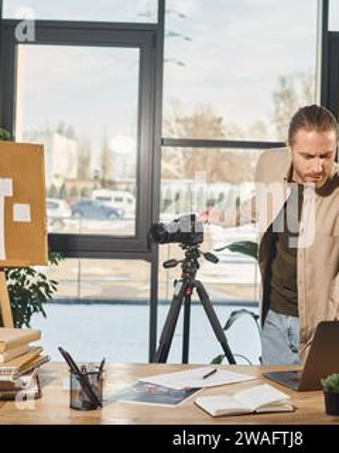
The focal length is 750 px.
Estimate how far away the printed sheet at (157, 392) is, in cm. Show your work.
Edges: (104, 401), (200, 388)
Actual size ≈ 25.2 cm
Size in the image = √((200 - 104)² + (401 - 388)²) = 97 px
Distance from the camera = focal length · actual size / size in the image = 750 · 25.2 / 97 = 194.8 cm
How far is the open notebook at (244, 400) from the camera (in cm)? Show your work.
Edges: (195, 403), (290, 396)
Actual size ≈ 23.3 cm
Size in the image = √((290 - 195)² + (403 - 396)²) = 95 px
Distance from the camera = focal length · actual size / size in the image = 750 · 23.3 / 95 = 183.9 cm
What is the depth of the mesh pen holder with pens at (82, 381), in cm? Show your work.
Edges: (61, 347), (92, 409)
Actual size ≈ 16.9 cm
Size in the image = √((92 - 61)² + (409 - 347)²) = 69 px
Distance from the camera = focal length · actual size / size in the image = 750 · 16.9 / 69 = 183.7 cm
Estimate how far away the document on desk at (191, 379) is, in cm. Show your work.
Edges: (141, 381), (251, 375)
Actual size ≈ 31.2 cm
Size in the image = √((251 - 141)² + (381 - 375)²) = 110 px
Distance from the camera = focal length · actual size / size in the image = 750 · 31.2 / 110 = 212.7 cm
